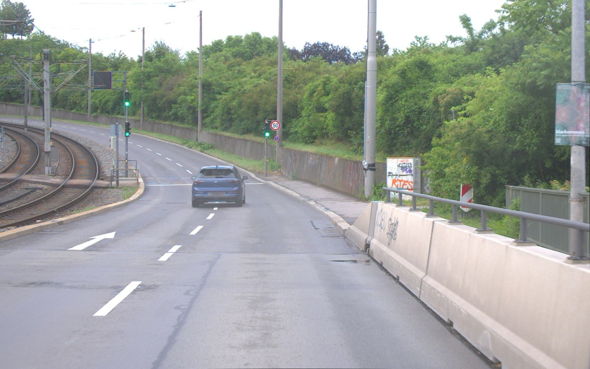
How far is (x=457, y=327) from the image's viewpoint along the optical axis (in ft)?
32.6

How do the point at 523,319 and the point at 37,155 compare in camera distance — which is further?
the point at 37,155

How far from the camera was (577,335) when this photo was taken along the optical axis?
6.32 m

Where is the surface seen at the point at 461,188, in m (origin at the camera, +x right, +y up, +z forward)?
(4.17, -0.18, 26.03)

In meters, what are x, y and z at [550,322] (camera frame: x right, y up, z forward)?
(1.70, -0.92, 6.93)

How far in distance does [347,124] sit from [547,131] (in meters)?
28.9

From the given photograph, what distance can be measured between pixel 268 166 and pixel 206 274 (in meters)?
50.6

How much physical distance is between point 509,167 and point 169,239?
27.4ft

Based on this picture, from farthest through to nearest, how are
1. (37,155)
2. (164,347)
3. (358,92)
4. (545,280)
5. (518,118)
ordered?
1. (37,155)
2. (358,92)
3. (518,118)
4. (164,347)
5. (545,280)

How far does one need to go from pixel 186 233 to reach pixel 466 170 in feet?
21.9

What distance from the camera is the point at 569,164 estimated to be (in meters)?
24.9

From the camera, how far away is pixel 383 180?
38.0m

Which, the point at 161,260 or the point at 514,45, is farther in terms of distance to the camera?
the point at 514,45

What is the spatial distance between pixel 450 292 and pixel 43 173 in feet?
160

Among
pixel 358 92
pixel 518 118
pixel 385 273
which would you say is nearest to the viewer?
pixel 385 273

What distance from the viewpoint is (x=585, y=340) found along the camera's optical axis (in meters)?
6.15

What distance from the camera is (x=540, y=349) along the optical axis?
7.09 m

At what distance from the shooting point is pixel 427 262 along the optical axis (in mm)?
12582

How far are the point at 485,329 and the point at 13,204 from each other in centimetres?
3162

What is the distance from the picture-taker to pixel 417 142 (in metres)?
41.2

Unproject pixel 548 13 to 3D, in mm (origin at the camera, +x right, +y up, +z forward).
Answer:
(5206, 3379, 21428)

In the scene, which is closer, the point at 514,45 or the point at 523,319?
the point at 523,319

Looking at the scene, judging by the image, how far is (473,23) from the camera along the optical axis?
42.2m
